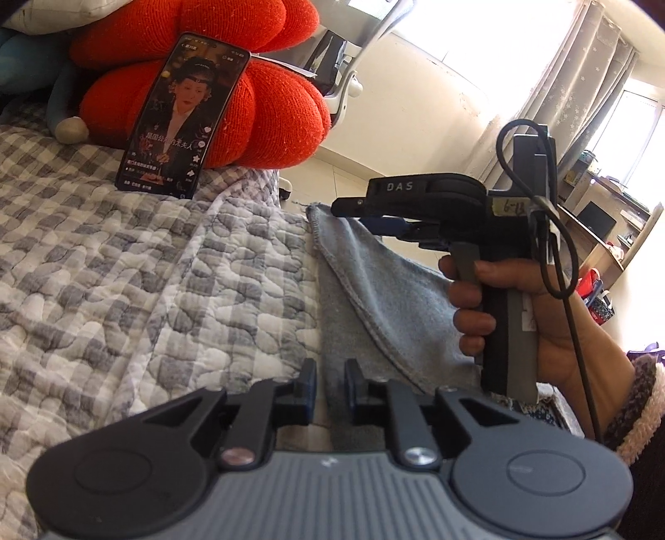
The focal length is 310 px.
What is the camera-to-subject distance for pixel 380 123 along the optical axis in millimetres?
1868

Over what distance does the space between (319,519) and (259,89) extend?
35.1cm

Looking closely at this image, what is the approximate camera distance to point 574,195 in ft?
6.160

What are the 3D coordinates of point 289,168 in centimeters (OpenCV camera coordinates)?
(-20.7, -67.4, 158.6)

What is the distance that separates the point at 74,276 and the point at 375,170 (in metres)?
2.155

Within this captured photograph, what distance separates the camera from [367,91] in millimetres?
1722

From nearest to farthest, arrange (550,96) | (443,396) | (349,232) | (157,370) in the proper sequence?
1. (443,396)
2. (157,370)
3. (349,232)
4. (550,96)

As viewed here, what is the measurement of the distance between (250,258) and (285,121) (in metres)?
0.177

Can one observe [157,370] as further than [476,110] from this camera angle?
No

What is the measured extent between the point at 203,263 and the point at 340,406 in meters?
0.121

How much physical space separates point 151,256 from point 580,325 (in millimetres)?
287

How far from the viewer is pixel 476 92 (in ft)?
5.507

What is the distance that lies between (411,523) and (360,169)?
219.8cm

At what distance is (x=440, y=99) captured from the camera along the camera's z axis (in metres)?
1.742

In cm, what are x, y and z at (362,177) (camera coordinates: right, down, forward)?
(24.0, -81.1, 207.2)

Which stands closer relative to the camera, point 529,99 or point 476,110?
point 529,99

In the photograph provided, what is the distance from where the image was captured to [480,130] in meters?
1.848

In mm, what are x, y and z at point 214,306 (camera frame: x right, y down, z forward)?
(-63, 8, 165)

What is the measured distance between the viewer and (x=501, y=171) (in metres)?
1.787

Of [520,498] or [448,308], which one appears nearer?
[520,498]

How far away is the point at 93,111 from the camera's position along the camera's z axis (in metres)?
0.216

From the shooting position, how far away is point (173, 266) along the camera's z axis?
0.179 m

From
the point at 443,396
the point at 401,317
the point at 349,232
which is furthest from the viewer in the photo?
the point at 349,232
